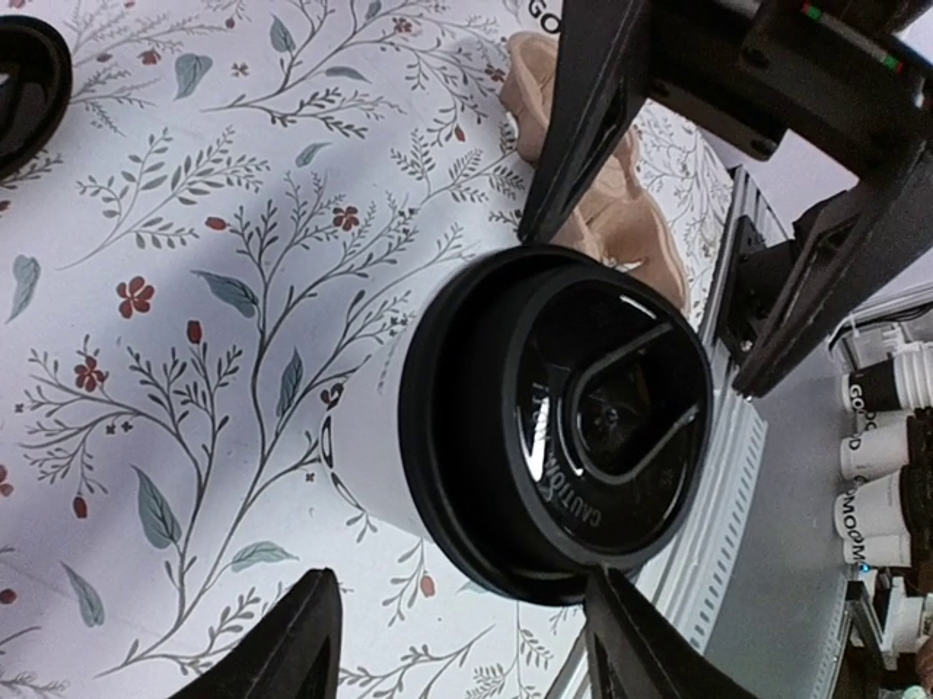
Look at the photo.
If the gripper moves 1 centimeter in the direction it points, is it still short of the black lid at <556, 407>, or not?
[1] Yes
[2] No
[1]
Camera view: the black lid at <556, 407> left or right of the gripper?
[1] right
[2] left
[1]
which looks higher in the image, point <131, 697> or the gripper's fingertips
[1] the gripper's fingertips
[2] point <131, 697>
[1]
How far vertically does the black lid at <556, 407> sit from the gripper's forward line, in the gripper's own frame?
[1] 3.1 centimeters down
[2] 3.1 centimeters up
[2]
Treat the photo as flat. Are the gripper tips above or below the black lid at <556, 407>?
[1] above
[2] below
[2]
